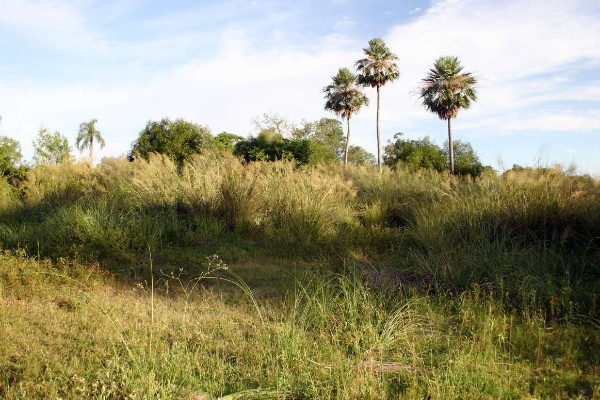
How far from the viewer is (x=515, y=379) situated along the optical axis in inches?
140

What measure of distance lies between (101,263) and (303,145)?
68.3 feet

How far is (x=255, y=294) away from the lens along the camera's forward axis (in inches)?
244

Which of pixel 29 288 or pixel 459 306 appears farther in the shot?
pixel 29 288

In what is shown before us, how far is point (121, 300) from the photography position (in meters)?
5.70

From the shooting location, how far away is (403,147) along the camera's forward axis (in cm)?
4041

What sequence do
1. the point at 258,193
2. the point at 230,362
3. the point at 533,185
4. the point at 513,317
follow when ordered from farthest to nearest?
the point at 258,193 → the point at 533,185 → the point at 513,317 → the point at 230,362

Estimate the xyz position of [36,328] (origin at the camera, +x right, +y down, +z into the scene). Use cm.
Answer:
(-272, 133, 485)

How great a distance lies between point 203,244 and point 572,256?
20.3 ft

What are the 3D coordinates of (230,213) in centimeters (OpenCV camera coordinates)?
(-154, 30, 1041)

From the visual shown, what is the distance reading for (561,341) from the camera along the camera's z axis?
4.38m

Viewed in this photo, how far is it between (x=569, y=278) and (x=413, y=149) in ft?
107

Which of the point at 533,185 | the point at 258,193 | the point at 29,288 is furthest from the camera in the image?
the point at 258,193

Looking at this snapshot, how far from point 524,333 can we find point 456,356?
1.22m

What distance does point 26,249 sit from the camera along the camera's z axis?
8023 millimetres

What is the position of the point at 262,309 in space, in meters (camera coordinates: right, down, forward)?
(-0.42, 1.23, 5.30)

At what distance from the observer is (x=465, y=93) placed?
35.4m

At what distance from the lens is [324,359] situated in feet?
12.8

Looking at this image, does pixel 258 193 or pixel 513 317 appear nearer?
pixel 513 317

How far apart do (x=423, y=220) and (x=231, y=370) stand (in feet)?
18.1

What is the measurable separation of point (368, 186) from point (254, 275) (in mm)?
7375

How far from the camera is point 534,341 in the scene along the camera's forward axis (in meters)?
4.38

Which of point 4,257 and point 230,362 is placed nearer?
point 230,362
